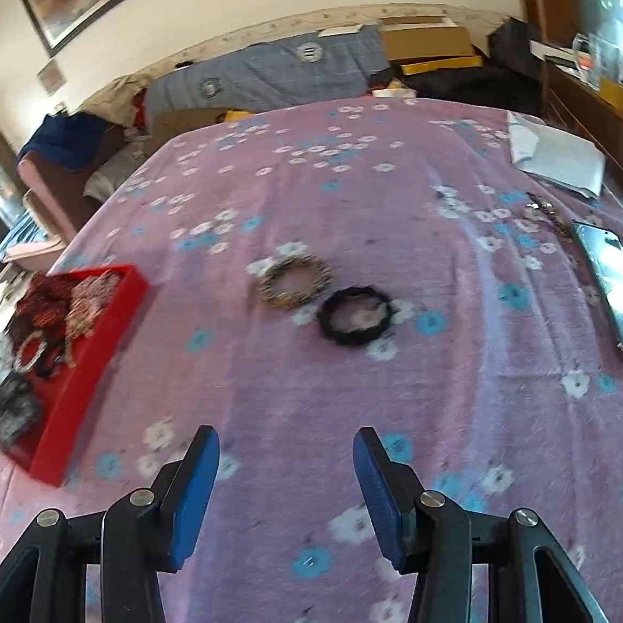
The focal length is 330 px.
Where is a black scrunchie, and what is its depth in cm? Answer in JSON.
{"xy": [358, 336], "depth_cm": 23.4}
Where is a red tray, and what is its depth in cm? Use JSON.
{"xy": [42, 451], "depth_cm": 21.8}
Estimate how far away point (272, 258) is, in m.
0.310
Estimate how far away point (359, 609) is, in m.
0.141
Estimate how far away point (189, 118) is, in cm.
143.1
